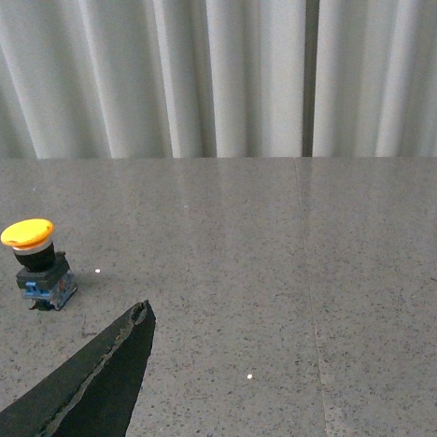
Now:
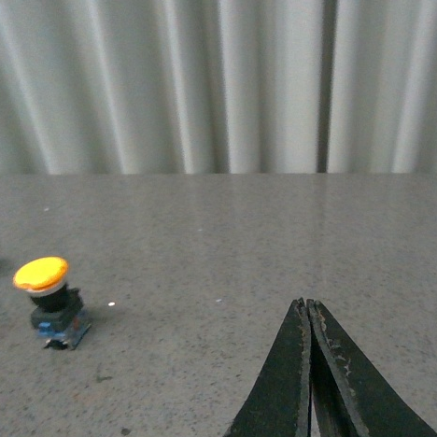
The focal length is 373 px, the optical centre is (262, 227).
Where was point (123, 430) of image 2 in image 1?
hidden
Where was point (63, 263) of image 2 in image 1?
[49, 224]
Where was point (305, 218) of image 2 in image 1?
[289, 196]
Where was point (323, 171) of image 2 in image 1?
[308, 155]
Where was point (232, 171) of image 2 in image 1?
[219, 155]
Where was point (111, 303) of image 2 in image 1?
[97, 270]
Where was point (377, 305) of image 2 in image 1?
[355, 270]
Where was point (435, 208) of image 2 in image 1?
[415, 187]
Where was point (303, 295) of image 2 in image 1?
[284, 261]
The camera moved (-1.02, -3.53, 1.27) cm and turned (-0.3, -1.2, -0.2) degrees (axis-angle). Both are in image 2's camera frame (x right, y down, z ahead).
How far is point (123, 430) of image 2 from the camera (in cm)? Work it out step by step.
In image 1: hidden, so can't triangulate
Depth ≈ 25.9 cm
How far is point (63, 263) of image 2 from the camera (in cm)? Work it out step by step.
In image 1: (49, 224)
Lens distortion: small
With the camera's turn undone = (49, 224) rotated by (0.3, 1.2, 0.2) degrees = (59, 221)
Disparity in y = 221 - 263 = -42 px
Pixels from centre = 221 - 227 = -6 px
Depth = (focal length · move down - pixels from centre · move ahead) / disparity = (373 · (-3.53) - (-6) · 1.27) / (-42) = (-1316.69 - (-7.62)) / (-42) = -1309.07 / (-42) = 31.2 cm
